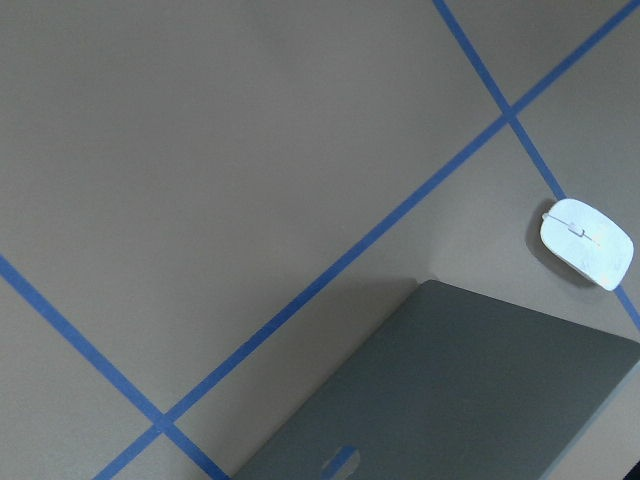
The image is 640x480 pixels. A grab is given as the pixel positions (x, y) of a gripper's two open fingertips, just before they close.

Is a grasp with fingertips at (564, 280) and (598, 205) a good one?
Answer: Yes

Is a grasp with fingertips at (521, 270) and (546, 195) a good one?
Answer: No

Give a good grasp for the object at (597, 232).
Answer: [[562, 277], [600, 207]]

